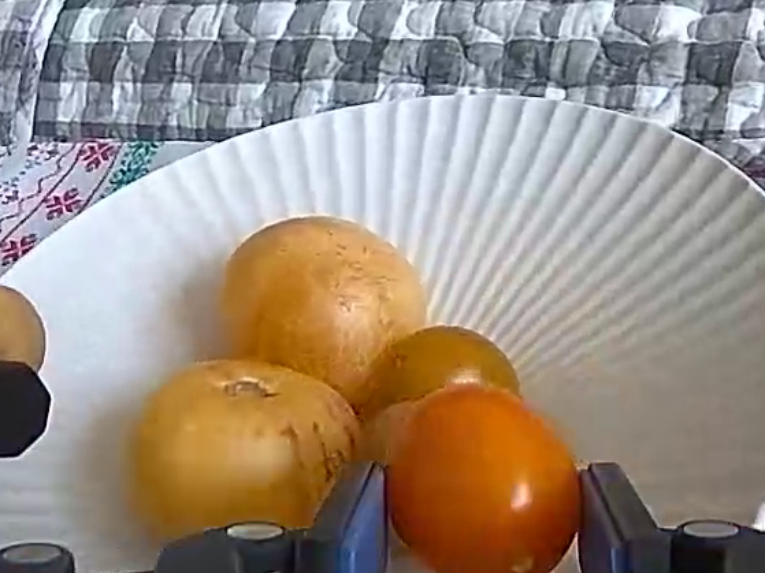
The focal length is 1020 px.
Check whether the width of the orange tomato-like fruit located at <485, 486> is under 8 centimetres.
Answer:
yes
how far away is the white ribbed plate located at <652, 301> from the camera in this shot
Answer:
23.8 centimetres.
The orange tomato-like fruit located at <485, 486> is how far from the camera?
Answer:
It's roughly 14.1 centimetres from the lens.
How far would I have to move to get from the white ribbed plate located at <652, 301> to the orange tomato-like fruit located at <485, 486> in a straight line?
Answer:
My estimate is 10.7 centimetres.
